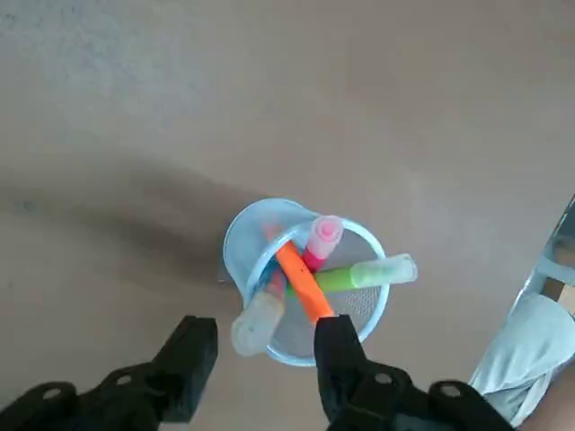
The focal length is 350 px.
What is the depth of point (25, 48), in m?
0.201
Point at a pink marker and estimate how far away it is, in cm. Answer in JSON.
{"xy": [324, 238], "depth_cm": 16.7}
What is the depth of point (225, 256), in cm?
26.6
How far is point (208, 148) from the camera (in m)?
0.248
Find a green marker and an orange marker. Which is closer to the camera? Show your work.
Green marker: at (364, 274), depth: about 19.2 cm
Orange marker: at (306, 285), depth: about 21.5 cm
Comparison: 19.2 < 21.5
Closer to the camera: green marker
